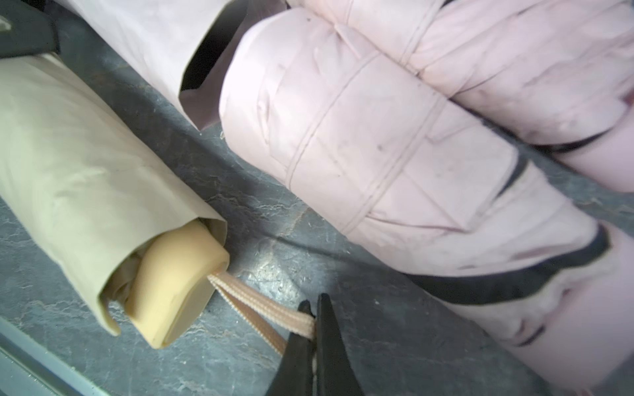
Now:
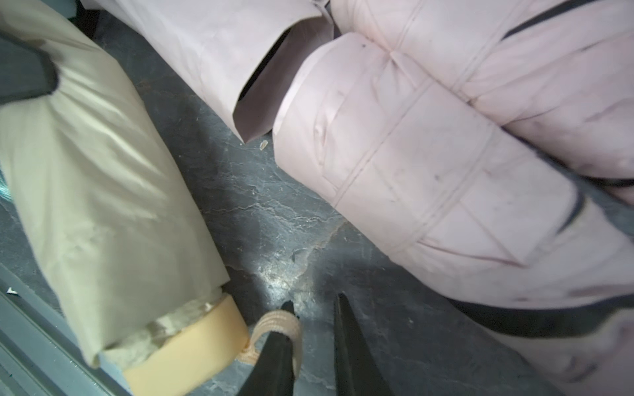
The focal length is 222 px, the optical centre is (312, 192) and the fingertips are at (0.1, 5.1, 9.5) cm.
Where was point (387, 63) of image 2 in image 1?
[331, 36]
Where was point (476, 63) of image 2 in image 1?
[420, 33]
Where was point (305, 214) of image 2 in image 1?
[269, 202]
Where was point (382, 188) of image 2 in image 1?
[328, 163]
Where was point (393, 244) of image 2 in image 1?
[345, 222]
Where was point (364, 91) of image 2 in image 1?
[305, 64]
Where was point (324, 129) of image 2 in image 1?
[267, 105]
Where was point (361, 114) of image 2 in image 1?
[303, 87]
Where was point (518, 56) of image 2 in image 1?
[458, 23]
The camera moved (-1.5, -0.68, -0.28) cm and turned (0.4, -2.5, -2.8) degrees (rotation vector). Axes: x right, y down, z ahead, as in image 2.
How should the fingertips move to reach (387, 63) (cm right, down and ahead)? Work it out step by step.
In image 1: (331, 36)
Lens distortion: small
Corrected for the turn = (331, 36) rotated by (-0.4, 2.5, 2.8) degrees = (348, 39)
Disparity in x = 348 - 387 = -39 px
Pixels from centre = 348 - 312 = 36 px
Depth = (focal length * move right - pixels from centre * move ahead) / disparity = (222 * (-1.5) - 36 * (-0.28)) / (-39) = (-333 - (-10.08)) / (-39) = -322.92 / (-39) = 8.3 cm
Right of the camera ~ 2.8 cm
Down from the camera ~ -4.5 cm
Offset = (right, down, depth) - fingertips = (2.8, -4.5, 8.3) - (0.1, 5.1, 9.5) = (2.7, -9.6, -1.2) cm
Between the fingers? no
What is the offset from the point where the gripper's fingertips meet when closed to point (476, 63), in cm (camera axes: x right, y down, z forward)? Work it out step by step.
In image 1: (420, 33)
Lens distortion: small
Corrected for the turn = (420, 33) rotated by (-0.4, 2.5, 2.8) degrees = (439, 37)
Disparity in x = 439 - 476 = -37 px
Pixels from centre = 439 - 312 = 127 px
Depth = (focal length * move right - pixels from centre * move ahead) / disparity = (222 * (-1.5) - 127 * (-0.28)) / (-37) = (-333 - (-35.56)) / (-37) = -297.44 / (-37) = 8.0 cm
Right of the camera ~ 6.0 cm
Down from the camera ~ -4.4 cm
Offset = (right, down, depth) - fingertips = (6.0, -4.4, 8.0) - (0.1, 5.1, 9.5) = (5.9, -9.5, -1.5) cm
Between the fingers? no
